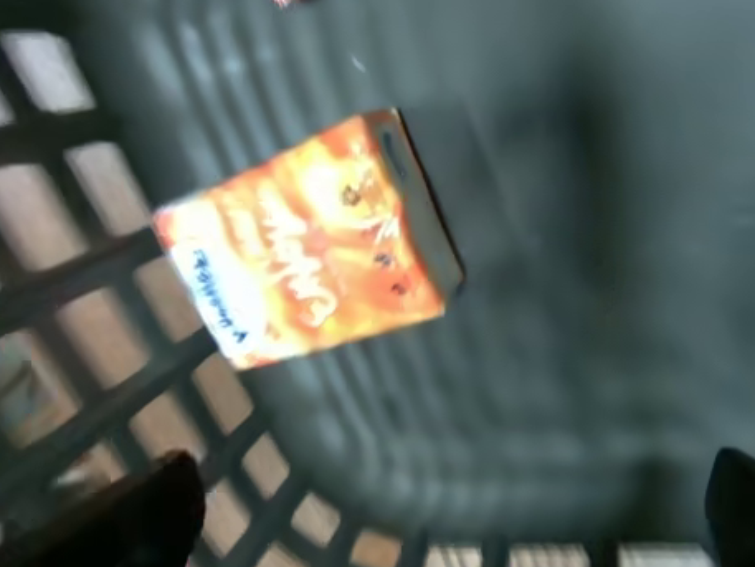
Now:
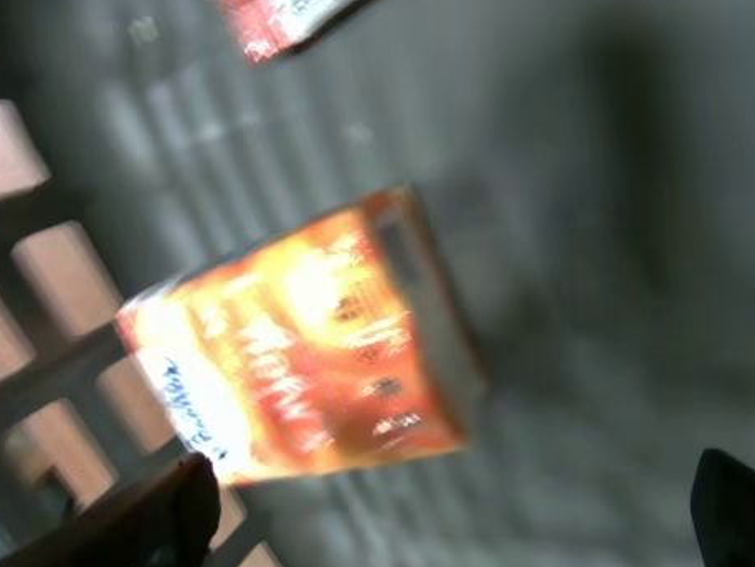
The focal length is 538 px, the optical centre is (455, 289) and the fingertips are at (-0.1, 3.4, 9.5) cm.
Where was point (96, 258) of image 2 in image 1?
[130, 174]
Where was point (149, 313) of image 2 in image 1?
[183, 212]
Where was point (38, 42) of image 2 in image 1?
out of view
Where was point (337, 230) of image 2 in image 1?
[345, 134]
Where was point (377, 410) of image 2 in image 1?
[375, 281]
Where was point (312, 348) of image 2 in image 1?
[323, 231]
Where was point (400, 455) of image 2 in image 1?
[395, 320]
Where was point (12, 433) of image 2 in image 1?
[65, 310]
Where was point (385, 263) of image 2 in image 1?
[382, 160]
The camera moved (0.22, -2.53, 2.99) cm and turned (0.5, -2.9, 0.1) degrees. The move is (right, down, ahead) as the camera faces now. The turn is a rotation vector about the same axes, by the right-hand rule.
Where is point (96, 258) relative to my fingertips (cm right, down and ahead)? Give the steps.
In image 1: (130, 174)
Lens distortion: small
Without the rotation = (130, 174) rotated by (-0.5, 2.9, -0.1) degrees = (166, 183)
Shift in y = 183 - 258 = -75 px
Pixels from centre = 183 - 289 = -106 px
Depth = (focal length * move down - pixels from centre * move ahead) / shift = (538 * (-2.53) - (-106) * 2.99) / (-75) = (-1361.14 - (-316.94)) / (-75) = -1044.2 / (-75) = 13.9 cm
Right of the camera = (x - centre x) * depth / focal length = (96 - 455) * 13.9 / 538 = -9.3 cm
Down from the camera = (y - centre y) * depth / focal length = (258 - 289) * 13.9 / 538 = -0.8 cm
From the fingertips = (right, down, depth) - fingertips = (-9.3, -0.8, 13.9) - (-0.1, 3.4, 9.5) = (-9.2, -4.2, 4.4) cm
Would the fingertips close on that exact spot? no
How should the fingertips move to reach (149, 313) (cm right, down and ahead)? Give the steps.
In image 1: (183, 212)
Lens distortion: small
Without the rotation = (183, 212) rotated by (-0.5, 2.9, -0.1) degrees = (217, 219)
Shift in y = 219 - 313 = -94 px
Pixels from centre = 219 - 289 = -70 px
Depth = (focal length * move down - pixels from centre * move ahead) / shift = (538 * (-2.53) - (-70) * 2.99) / (-94) = (-1361.14 - (-209.3)) / (-94) = -1151.84 / (-94) = 12.3 cm
Right of the camera = (x - centre x) * depth / focal length = (149 - 455) * 12.3 / 538 = -7.0 cm
Down from the camera = (y - centre y) * depth / focal length = (313 - 289) * 12.3 / 538 = 0.5 cm
From the fingertips = (right, down, depth) - fingertips = (-7.0, 0.5, 12.3) - (-0.1, 3.4, 9.5) = (-6.9, -2.9, 2.8) cm
Would the fingertips close on that exact spot? no
